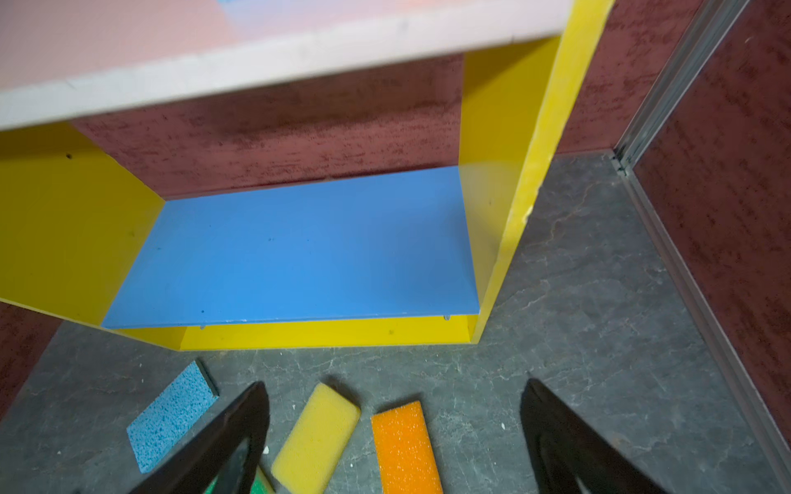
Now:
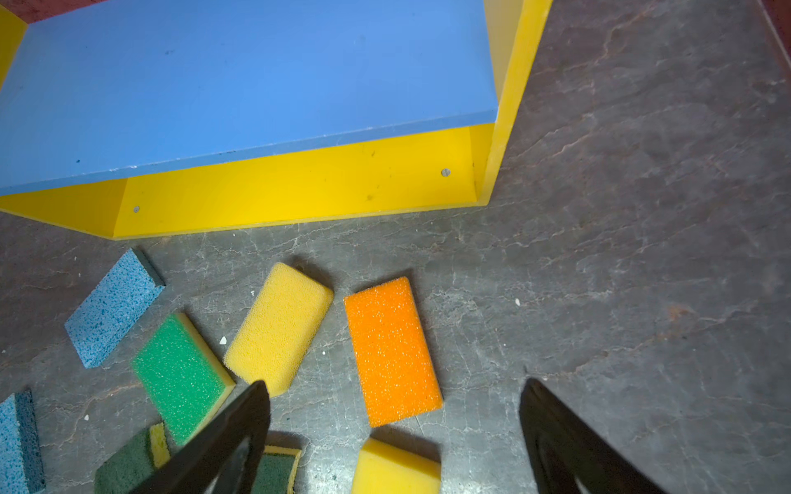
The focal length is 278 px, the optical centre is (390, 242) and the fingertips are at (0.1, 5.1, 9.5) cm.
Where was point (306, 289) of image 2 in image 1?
[340, 407]
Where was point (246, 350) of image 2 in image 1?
[289, 462]
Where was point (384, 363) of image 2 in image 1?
[402, 477]
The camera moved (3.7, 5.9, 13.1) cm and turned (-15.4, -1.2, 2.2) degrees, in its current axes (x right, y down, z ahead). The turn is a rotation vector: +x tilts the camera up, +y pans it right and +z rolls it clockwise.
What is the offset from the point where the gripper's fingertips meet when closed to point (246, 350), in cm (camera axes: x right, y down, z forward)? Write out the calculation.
In image 1: (289, 462)
Lens distortion: small
Corrected for the turn = (289, 462) rotated by (15.4, 1.2, -2.2) degrees = (316, 362)
Shift in x = 316 - 246 = 70 px
Pixels from centre = 316 - 390 = -74 px
Depth = (focal length * move right - pixels from centre * move ahead) / shift = (278 * 3.7 - (-74) * 13.1) / 70 = (1028.6 - (-969.4)) / 70 = 1998 / 70 = 28.5 cm
Right of the camera: about -14.8 cm
Down from the camera: about 10.5 cm
Offset = (right, down, depth) - fingertips = (-14.8, 10.5, 28.5) - (0.1, 5.1, 9.5) = (-14.9, 5.4, 19.0) cm
Between the fingers? no
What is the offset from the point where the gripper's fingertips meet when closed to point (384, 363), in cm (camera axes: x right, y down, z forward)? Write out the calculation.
In image 1: (402, 477)
Lens distortion: small
Corrected for the turn = (402, 477) rotated by (15.4, 1.2, -2.2) degrees = (412, 370)
Shift in x = 412 - 384 = 28 px
Pixels from centre = 412 - 390 = 22 px
Depth = (focal length * move right - pixels from centre * move ahead) / shift = (278 * 3.7 - 22 * 13.1) / 28 = (1028.6 - 288.2) / 28 = 740.4 / 28 = 26.4 cm
Right of the camera: about -0.6 cm
Down from the camera: about 10.8 cm
Offset = (right, down, depth) - fingertips = (-0.6, 10.8, 26.4) - (0.1, 5.1, 9.5) = (-0.7, 5.7, 16.9) cm
Between the fingers? no
